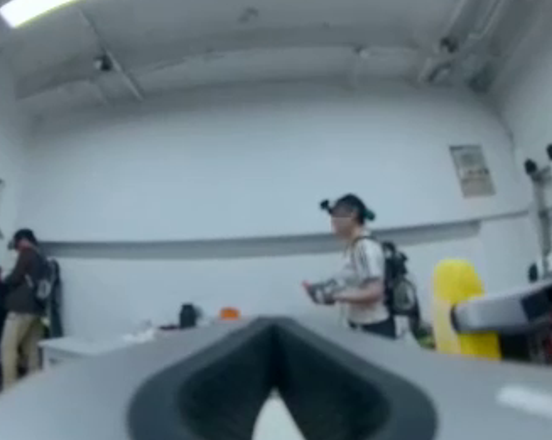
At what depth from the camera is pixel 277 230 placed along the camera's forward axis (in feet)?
6.79

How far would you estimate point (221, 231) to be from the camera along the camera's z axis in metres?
2.08

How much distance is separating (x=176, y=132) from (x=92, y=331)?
82.63 inches

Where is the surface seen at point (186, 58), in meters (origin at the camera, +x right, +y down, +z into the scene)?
(-0.828, -1.475, 1.978)

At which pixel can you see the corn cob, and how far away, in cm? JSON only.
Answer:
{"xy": [458, 304], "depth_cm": 17.4}

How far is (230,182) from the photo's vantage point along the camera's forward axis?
216.7 cm

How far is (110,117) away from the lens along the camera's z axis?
2.38 metres

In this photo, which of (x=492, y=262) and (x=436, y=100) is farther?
(x=436, y=100)

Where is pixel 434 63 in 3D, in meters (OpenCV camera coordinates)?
(1.687, -1.611, 2.118)

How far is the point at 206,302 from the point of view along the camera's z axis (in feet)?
6.79

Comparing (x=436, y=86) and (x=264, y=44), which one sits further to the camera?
(x=436, y=86)

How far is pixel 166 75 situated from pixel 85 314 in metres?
2.52

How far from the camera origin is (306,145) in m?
2.22

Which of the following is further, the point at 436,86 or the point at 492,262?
the point at 436,86

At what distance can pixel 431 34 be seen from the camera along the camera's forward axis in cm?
197.2

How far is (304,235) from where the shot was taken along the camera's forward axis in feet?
6.81

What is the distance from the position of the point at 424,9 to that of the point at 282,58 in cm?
147.5

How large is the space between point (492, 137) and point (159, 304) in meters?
3.73
